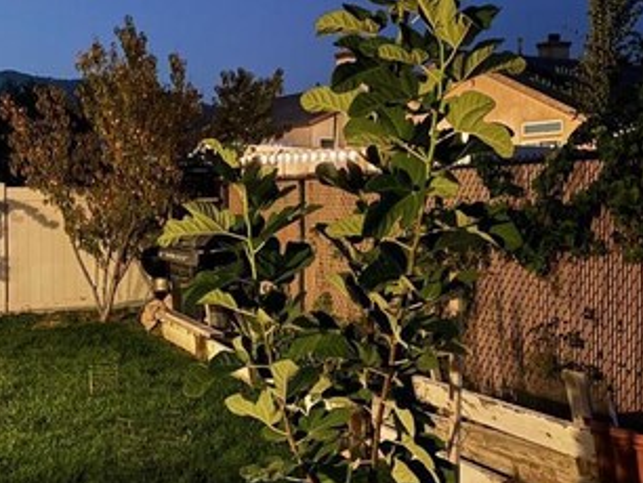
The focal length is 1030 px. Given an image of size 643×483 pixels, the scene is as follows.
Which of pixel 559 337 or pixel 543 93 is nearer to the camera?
pixel 559 337

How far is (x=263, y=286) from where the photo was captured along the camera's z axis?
10.7 feet

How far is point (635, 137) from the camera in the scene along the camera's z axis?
5921mm

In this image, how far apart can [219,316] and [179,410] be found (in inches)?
113

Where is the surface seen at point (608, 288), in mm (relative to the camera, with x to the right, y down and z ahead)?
(1865, 309, 6774)

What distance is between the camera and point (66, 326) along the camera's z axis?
43.6 feet

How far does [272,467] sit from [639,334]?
389cm

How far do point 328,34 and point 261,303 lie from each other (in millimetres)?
862

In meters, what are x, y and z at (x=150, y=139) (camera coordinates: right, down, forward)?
(-2.15, -1.28, 12.91)

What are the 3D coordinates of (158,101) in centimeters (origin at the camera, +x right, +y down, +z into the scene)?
(-205, -175, 1294)

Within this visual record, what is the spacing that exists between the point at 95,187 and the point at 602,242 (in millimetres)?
8273

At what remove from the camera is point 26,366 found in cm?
1035

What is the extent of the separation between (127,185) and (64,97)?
79.2 inches

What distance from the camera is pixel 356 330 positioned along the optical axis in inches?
129

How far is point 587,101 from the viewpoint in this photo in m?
8.10

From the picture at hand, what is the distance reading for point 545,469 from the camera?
5.55 meters

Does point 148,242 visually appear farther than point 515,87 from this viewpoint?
No

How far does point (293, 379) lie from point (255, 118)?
1125 cm

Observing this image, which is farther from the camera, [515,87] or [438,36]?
[515,87]

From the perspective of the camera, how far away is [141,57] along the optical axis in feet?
42.7

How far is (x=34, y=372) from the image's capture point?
10.00m

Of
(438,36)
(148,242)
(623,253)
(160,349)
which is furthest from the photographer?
(148,242)

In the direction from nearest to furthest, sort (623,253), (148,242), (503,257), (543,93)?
(623,253) → (503,257) → (148,242) → (543,93)
